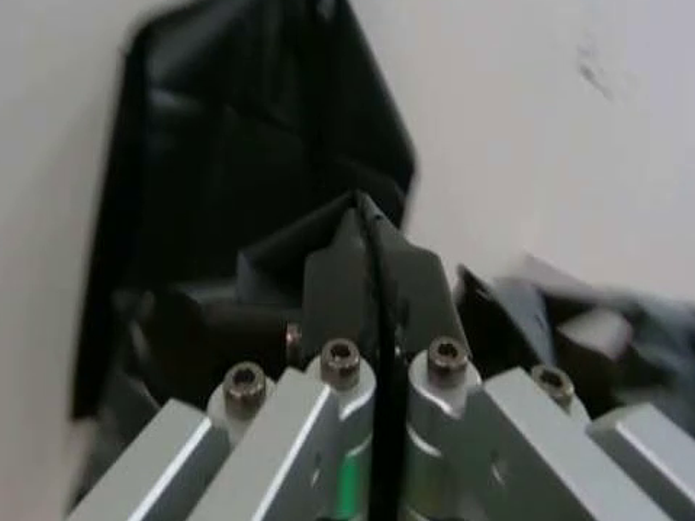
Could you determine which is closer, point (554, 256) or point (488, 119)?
point (488, 119)

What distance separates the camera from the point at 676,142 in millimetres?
1017

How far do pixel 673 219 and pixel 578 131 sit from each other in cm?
46.4

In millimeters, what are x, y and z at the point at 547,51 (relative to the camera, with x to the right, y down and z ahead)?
(299, -234, 709)

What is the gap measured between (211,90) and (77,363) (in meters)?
0.22

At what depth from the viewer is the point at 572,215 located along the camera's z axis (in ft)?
2.80

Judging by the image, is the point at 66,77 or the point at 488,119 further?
the point at 488,119

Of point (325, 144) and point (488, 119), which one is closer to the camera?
point (325, 144)

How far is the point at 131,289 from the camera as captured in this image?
0.39 m

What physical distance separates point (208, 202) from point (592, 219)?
0.76 m

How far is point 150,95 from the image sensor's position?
1.179 ft

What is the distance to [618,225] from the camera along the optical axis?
96.1 cm

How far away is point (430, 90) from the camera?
594mm

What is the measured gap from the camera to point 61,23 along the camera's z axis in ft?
1.16

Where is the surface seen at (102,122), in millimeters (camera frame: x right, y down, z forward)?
(-210, -89, 389)

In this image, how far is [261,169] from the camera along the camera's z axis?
43.9 cm

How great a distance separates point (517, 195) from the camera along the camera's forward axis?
0.75 m

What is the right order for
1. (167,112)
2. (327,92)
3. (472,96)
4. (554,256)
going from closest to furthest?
(167,112) < (327,92) < (472,96) < (554,256)

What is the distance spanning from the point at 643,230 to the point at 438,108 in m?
0.67

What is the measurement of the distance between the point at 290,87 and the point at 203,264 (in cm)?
14.9

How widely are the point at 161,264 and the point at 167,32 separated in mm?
143

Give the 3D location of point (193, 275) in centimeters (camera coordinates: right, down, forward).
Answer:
(-14.1, 1.0, 42.5)

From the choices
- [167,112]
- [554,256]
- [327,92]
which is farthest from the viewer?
[554,256]
